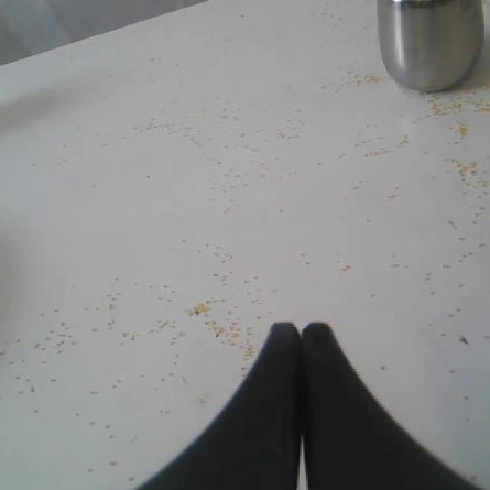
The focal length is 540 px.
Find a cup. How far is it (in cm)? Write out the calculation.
Pixel: (431, 31)
Opposite edges: (379, 35), (483, 35)
Span in pixels = 483 - 379 = 104 px
True span ≈ 7.2 cm
Distance from the camera = focal length * true span / span in pixels = 540 * 7.2 / 104 = 37.4 cm
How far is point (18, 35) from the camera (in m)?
0.75
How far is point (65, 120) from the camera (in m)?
0.53
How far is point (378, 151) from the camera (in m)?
0.37
